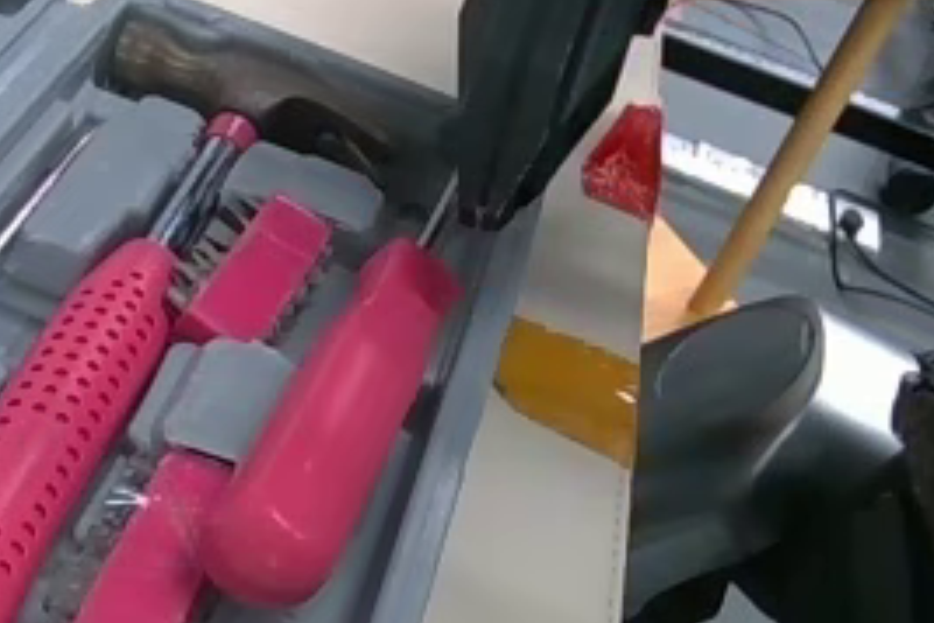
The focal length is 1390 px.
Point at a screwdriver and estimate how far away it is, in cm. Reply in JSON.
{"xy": [285, 516], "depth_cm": 22.7}
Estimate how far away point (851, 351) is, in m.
0.425
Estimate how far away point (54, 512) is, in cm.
23.1
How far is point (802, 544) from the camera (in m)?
0.415
